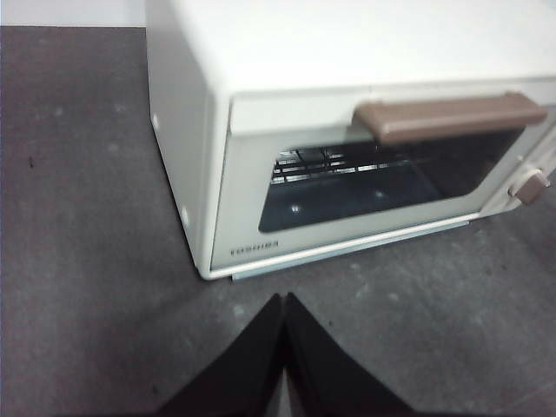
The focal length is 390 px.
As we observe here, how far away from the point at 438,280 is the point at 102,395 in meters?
0.31

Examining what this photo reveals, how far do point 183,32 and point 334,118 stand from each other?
98mm

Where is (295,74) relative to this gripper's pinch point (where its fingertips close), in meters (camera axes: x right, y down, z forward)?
(0.005, -0.098, 0.078)

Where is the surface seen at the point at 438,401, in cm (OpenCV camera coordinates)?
(12.1, 15.2, 31.2)

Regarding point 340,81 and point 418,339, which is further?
point 418,339

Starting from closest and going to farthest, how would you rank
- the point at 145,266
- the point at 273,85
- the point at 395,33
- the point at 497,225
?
the point at 273,85
the point at 395,33
the point at 145,266
the point at 497,225

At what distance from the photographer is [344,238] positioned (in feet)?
1.17

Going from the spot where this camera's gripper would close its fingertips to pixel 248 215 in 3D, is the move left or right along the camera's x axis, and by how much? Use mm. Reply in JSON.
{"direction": "left", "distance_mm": 26}

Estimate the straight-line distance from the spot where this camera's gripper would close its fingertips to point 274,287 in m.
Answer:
0.23

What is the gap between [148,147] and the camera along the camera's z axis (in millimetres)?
444

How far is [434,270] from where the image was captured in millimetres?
404

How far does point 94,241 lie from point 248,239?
150 mm

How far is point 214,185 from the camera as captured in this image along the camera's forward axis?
0.775ft

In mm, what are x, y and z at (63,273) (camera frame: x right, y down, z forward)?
(-180, 52, 324)

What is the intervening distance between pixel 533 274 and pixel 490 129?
0.858ft

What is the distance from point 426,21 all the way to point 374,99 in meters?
0.10

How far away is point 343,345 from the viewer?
1.079 ft

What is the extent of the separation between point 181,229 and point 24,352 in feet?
0.50

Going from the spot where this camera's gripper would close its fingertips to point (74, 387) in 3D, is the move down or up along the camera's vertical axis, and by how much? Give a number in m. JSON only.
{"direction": "down", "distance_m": 0.092}

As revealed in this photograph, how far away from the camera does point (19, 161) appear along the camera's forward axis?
39.4 centimetres

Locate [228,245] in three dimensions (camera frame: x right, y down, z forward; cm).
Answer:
(-4.2, 2.7, 29.4)

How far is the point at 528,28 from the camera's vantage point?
31.4cm

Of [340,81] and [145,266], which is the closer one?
[340,81]

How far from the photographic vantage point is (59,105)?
46.0 cm

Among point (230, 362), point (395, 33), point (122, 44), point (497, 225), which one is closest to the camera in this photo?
point (230, 362)

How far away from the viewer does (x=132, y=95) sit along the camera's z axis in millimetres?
499

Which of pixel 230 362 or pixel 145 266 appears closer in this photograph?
pixel 230 362
